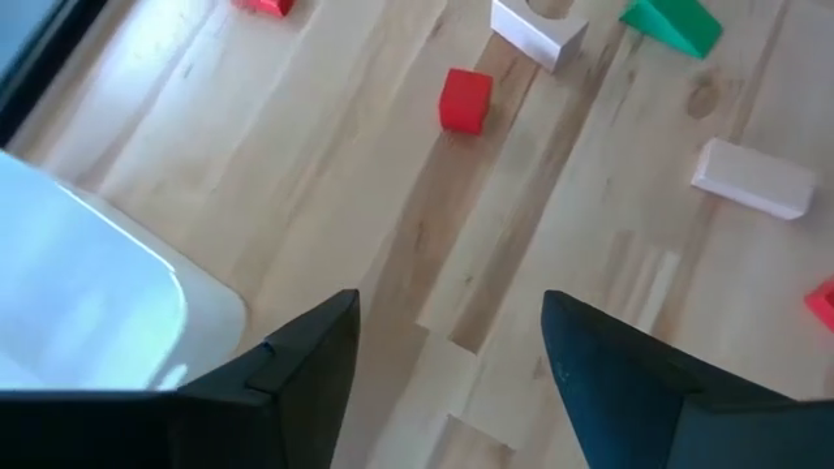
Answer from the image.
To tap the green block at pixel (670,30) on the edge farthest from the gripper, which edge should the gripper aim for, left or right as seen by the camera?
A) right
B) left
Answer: A
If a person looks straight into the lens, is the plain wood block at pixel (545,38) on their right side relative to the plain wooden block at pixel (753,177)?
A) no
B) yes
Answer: B
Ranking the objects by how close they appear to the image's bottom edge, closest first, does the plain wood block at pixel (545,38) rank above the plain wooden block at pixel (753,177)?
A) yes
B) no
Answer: B
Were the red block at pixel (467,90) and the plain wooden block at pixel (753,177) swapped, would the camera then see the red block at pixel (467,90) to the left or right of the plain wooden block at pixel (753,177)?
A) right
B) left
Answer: A
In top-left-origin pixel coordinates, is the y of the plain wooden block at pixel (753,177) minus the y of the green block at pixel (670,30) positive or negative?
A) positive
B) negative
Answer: A
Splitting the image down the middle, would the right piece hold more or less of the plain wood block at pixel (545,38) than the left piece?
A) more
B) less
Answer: A
